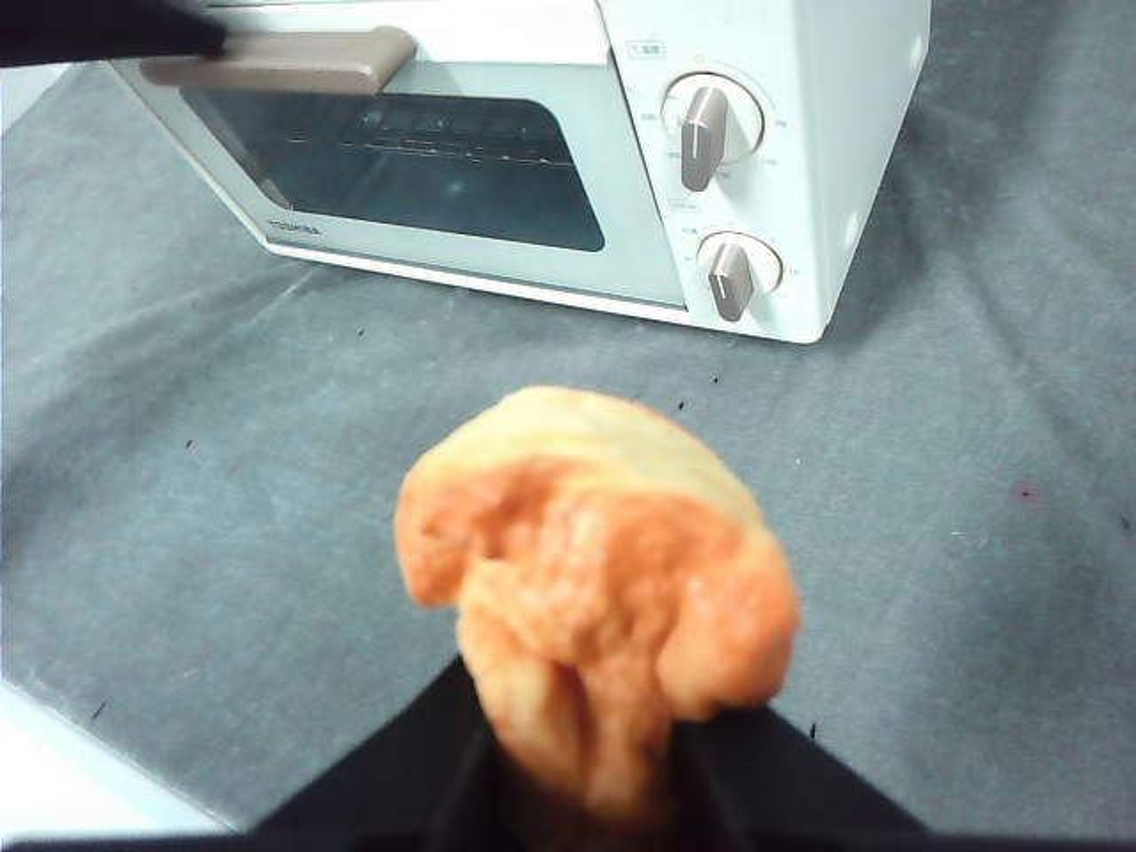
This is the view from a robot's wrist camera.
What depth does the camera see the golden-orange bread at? The depth is 7.7 centimeters.
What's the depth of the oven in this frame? The camera is 34.5 centimeters from the oven.
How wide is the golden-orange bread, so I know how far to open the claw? It measures about 4.1 centimeters.
